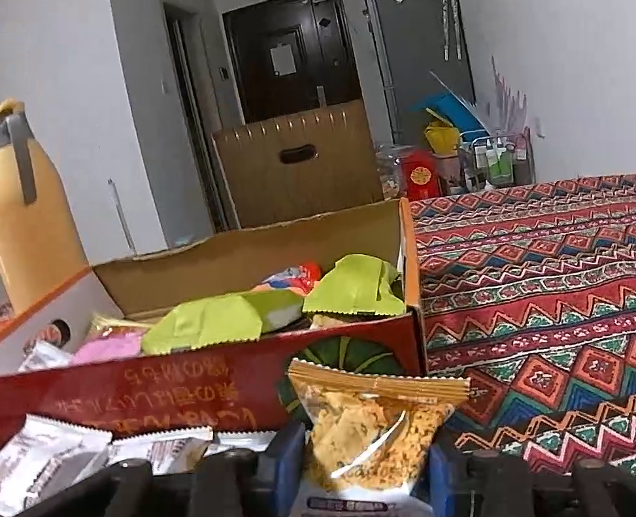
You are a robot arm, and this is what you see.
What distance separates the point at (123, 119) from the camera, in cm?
Approximately 267.2 centimeters.
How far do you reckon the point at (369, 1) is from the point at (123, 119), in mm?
~1647 millimeters
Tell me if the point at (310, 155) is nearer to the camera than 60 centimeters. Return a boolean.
False
